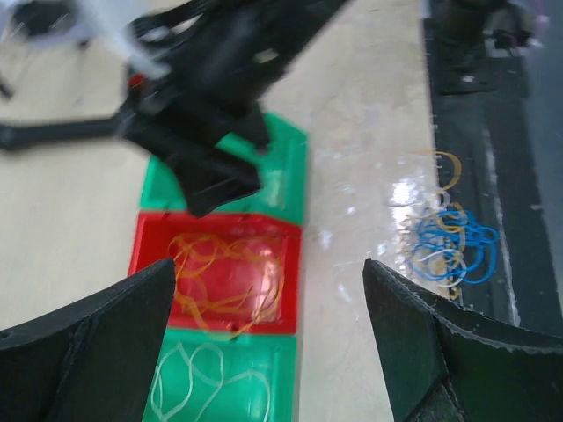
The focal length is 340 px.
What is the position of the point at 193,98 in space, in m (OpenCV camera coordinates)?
(-0.052, -0.064, 0.191)

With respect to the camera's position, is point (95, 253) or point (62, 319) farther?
point (95, 253)

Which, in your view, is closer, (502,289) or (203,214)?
(203,214)

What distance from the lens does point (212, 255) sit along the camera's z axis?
0.43m

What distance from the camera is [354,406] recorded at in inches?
14.46

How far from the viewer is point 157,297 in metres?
0.13

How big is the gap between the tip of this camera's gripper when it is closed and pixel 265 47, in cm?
11.8

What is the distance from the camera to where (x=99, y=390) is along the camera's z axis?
0.288ft

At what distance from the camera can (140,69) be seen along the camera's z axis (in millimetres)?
183

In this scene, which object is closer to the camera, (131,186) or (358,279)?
(358,279)

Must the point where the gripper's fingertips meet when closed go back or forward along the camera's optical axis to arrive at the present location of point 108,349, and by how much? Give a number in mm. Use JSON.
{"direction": "back", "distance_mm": 56}

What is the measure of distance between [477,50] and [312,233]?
1.091 ft

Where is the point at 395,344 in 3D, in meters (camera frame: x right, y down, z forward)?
(0.035, 0.042, 0.109)

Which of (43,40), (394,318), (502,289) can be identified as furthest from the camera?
(502,289)

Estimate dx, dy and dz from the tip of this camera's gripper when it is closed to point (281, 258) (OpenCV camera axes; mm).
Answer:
(2, 24, 229)

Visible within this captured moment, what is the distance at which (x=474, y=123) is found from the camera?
43.3 cm

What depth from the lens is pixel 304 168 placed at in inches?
16.50

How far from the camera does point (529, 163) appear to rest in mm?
409

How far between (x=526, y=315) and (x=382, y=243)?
16.7 cm

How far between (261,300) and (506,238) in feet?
0.96

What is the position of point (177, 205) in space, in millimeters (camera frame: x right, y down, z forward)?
(-120, -9, 373)

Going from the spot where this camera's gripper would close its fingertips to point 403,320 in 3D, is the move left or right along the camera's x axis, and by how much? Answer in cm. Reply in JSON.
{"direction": "right", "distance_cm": 4.3}

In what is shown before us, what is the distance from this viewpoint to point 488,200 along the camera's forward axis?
0.41m

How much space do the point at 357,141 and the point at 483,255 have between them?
20.4 centimetres

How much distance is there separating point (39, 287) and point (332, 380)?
0.40 m

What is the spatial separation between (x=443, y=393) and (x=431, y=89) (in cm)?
46.2

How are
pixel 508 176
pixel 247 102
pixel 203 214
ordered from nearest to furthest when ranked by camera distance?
1. pixel 247 102
2. pixel 203 214
3. pixel 508 176
